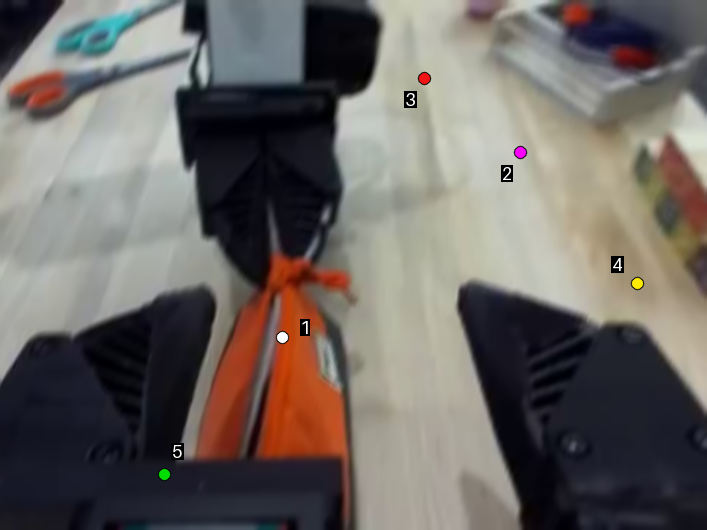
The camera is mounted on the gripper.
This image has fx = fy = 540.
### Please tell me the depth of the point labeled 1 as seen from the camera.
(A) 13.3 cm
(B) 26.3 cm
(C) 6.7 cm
(B)

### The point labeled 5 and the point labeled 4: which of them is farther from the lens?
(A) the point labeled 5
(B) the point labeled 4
(B)

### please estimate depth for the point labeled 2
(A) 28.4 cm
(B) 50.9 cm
(B)

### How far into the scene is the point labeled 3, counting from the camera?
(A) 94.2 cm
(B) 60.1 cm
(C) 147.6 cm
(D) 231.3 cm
(B)

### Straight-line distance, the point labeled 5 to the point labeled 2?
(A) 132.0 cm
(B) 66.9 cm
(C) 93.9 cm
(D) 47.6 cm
(D)

